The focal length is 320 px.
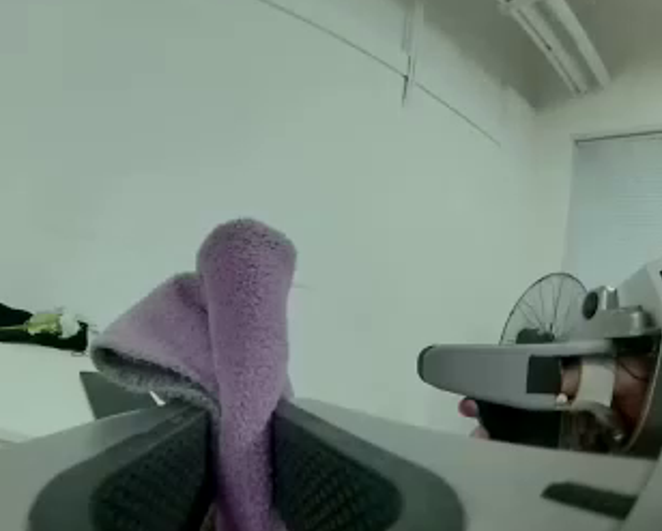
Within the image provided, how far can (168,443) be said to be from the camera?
0.075m

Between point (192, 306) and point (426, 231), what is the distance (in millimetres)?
1664

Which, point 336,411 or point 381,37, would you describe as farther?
point 381,37

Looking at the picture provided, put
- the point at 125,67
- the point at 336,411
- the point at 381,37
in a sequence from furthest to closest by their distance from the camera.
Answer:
1. the point at 381,37
2. the point at 125,67
3. the point at 336,411

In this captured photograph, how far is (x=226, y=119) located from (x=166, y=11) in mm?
476

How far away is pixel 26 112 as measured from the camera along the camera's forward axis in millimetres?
665

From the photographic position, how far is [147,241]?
3.119ft

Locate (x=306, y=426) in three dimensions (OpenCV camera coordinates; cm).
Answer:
(-0.5, 4.7, 9.0)

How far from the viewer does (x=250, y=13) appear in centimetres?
104.4

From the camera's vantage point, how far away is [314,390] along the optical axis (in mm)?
1404

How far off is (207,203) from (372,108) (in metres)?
0.875

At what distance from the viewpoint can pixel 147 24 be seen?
2.752 feet

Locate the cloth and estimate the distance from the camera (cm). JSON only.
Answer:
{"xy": [246, 383], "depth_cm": 9.7}

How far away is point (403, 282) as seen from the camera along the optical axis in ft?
5.295

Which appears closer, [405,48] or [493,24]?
[405,48]

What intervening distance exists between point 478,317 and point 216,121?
183.5 cm

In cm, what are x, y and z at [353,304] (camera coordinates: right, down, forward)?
(10.1, 17.0, 146.0)

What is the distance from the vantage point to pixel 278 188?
3.929 feet
